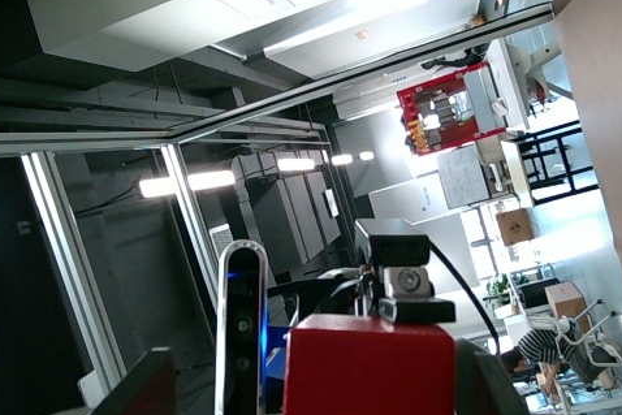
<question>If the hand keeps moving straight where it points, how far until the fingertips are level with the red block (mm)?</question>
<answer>14</answer>
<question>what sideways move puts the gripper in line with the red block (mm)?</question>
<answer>right by 13</answer>
